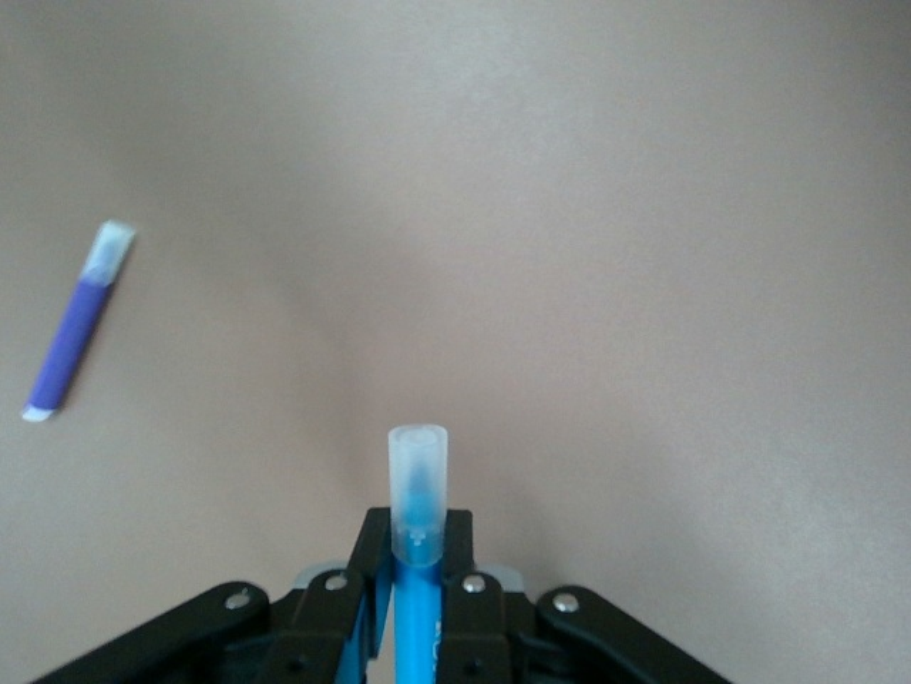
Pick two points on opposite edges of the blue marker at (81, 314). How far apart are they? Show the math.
Physical span ≈ 13.4 cm
Edges: (36, 421), (120, 224)
Span in the image = √((120 − 36)² + (421 − 224)²) = 214 px
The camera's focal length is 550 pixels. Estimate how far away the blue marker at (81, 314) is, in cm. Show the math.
Distance from the camera = focal length × physical span ÷ span in the image = 550 × 13.4 ÷ 214 = 34.4 cm
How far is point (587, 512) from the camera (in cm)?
29.6
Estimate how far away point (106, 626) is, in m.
0.356
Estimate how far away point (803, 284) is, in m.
0.267
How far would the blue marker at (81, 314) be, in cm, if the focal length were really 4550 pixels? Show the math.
Distance from the camera = focal length × physical span ÷ span in the image = 4550 × 13.4 ÷ 214 = 284.9 cm
